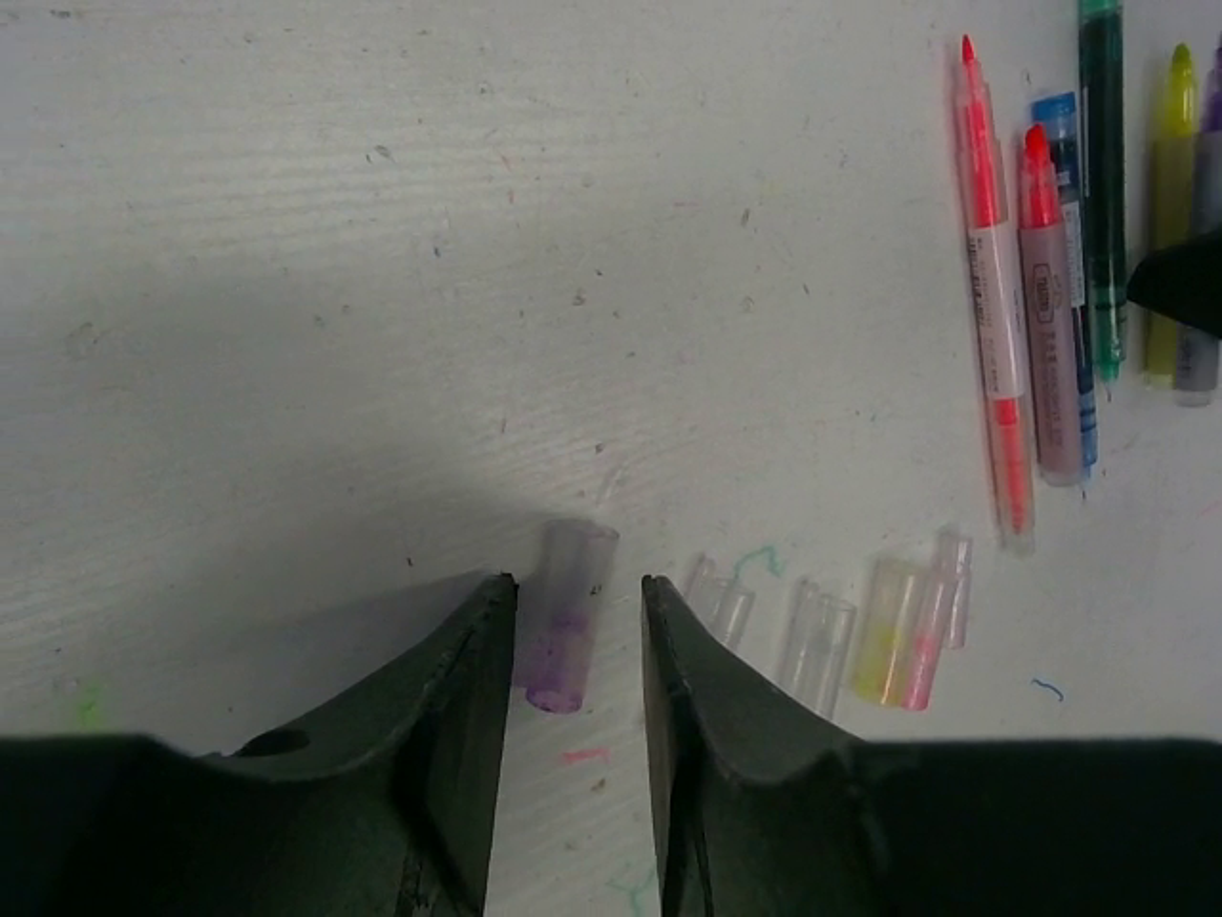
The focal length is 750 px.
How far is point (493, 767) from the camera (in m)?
0.115
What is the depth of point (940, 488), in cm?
21.1
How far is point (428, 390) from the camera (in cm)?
13.7
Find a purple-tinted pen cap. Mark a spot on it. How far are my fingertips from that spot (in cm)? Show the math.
Where the fingertips would meet: pixel (582, 588), depth ~ 14.8 cm
Purple-tinted pen cap: pixel (568, 616), depth ~ 16.0 cm
Ahead = object depth - fingertip depth = 16.0 - 14.8 = 1.2 cm
Right of the fingertips ~ -0.4 cm
Down from the fingertips ~ 0.8 cm
Total distance = sqrt(ahead**2 + right**2 + down**2) = sqrt(1.2**2 + (-0.4)**2 + 0.8**2) = 1.5 cm
